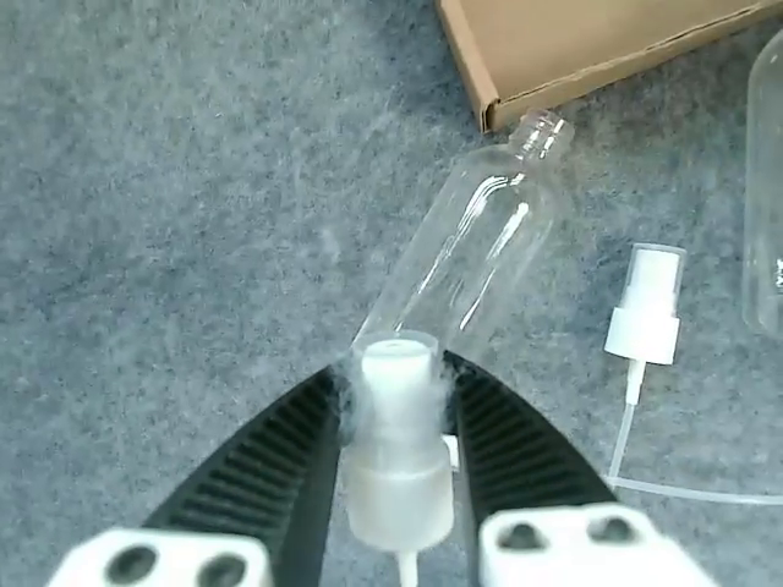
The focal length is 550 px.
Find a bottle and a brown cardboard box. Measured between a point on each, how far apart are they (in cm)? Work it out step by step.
Bottle: at (449, 290), depth ~ 21.9 cm
Brown cardboard box: at (526, 54), depth ~ 20.4 cm
Offset across the image ~ 9.1 cm
Depth offset = 21.9 - 20.4 = 1.5 cm
Distance = sqrt(offset across the image**2 + depth offset**2) = sqrt(9.1**2 + 1.5**2) = 9.2 cm
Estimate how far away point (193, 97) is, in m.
0.228
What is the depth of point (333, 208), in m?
0.223
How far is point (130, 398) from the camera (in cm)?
24.7
